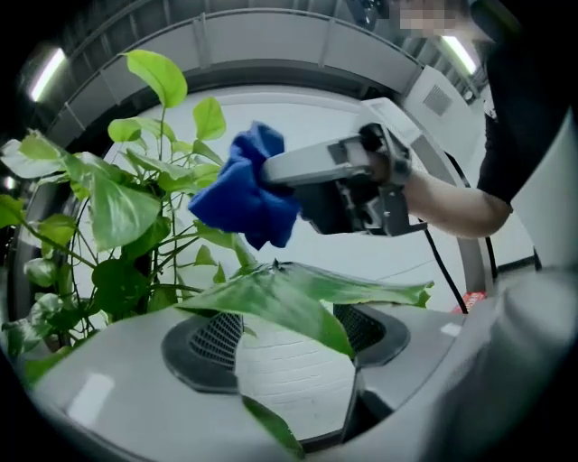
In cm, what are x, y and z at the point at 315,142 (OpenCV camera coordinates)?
(19.5, -62.0, 86.3)

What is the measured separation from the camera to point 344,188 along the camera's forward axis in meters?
0.155

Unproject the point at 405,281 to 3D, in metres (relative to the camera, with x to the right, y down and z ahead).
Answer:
(0.659, 0.293, 0.594)

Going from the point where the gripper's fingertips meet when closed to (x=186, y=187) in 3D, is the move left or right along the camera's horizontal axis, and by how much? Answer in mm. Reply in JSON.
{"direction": "left", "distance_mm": 200}

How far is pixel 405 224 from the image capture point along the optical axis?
12.4 centimetres

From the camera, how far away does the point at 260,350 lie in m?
0.437

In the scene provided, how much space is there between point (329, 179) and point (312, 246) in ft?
1.635

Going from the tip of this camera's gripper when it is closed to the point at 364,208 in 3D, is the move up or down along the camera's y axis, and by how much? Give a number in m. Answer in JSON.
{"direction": "up", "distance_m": 0.076}

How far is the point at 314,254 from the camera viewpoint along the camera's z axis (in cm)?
59.6

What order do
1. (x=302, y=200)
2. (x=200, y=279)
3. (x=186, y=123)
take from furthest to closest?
(x=186, y=123)
(x=200, y=279)
(x=302, y=200)

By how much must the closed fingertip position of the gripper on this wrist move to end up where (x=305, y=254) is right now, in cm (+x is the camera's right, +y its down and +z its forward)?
(6.9, 6.1, 48.0)

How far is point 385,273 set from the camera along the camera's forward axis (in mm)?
598

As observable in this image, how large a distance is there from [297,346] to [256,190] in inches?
24.64

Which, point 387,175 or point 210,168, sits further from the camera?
point 210,168

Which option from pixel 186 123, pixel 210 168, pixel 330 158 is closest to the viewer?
pixel 330 158

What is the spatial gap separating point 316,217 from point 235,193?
3.78 inches

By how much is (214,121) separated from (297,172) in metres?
0.285

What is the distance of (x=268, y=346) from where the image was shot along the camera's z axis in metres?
0.446

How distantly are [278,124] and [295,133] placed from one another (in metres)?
0.162

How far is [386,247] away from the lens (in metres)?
0.650

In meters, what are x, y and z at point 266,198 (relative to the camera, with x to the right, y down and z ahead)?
(-0.020, -0.029, 0.124)

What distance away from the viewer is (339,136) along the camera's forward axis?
93.1 centimetres

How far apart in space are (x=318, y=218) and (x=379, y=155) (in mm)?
106

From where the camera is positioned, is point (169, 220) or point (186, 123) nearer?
point (169, 220)

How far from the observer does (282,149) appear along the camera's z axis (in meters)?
0.137

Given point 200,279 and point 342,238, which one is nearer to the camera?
point 200,279

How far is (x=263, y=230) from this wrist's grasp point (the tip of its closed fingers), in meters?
0.067
